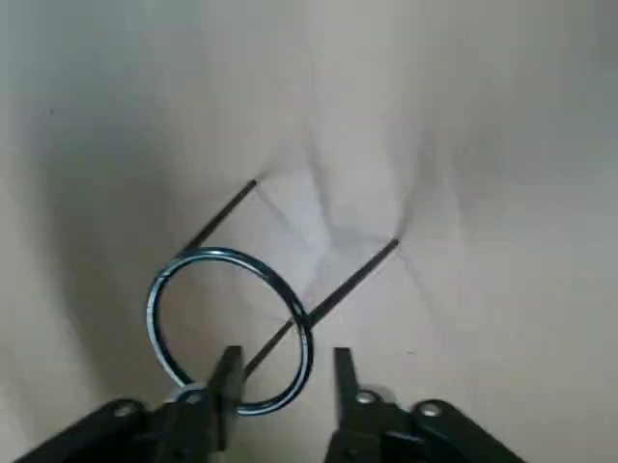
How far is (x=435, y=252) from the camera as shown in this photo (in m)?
0.25

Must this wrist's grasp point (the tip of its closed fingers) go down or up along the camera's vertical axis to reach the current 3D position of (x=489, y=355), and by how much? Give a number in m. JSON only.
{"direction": "down", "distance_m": 0.031}

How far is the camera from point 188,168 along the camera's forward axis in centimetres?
28.9

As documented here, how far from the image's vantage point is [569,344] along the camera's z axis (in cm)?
24.3

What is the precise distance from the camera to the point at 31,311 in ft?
1.28

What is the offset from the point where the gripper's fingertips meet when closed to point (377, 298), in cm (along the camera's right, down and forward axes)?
(5.7, -0.7, 11.7)

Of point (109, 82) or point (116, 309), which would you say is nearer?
point (109, 82)

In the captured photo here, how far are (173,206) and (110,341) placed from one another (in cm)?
16.7

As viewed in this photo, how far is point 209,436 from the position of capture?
0.299ft

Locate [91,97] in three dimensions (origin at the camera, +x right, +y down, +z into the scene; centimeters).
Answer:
(-17.6, -10.9, 29.8)

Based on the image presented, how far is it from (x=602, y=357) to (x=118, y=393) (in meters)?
0.42

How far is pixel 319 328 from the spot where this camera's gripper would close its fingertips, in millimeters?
140

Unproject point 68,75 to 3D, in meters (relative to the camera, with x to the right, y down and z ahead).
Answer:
(-0.195, -0.127, 0.299)

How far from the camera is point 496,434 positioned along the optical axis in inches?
10.81

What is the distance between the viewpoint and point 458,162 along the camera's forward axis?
0.23m

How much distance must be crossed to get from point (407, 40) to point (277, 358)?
0.25 m

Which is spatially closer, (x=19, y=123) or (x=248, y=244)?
(x=248, y=244)

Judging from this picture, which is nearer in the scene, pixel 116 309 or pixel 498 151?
pixel 498 151

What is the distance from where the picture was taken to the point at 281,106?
25.6 cm

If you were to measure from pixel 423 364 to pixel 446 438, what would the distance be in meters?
0.20

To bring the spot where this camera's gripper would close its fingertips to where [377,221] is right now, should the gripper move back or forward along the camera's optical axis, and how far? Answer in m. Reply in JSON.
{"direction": "forward", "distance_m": 0.102}

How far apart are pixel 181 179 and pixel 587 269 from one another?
0.944ft

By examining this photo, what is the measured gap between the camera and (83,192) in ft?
1.07

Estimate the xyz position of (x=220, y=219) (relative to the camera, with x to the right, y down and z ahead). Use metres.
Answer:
(-0.070, -0.011, 0.293)

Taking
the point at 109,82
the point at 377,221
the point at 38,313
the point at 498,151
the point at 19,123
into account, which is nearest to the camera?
the point at 498,151

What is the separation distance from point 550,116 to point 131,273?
33.8cm

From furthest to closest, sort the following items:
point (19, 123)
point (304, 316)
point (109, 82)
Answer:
point (19, 123) → point (109, 82) → point (304, 316)
